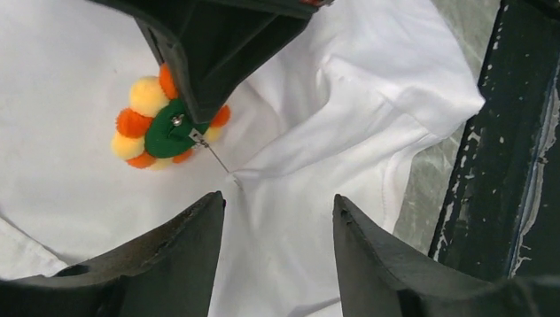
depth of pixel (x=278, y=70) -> 9.1 inches.
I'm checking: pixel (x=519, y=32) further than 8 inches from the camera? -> Yep.
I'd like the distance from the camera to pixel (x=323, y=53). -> 7.9 inches.
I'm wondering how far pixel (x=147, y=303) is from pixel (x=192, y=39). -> 3.8 inches.
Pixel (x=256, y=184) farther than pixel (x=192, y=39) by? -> 3.0 inches.
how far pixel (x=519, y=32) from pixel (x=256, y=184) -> 10.4 inches.
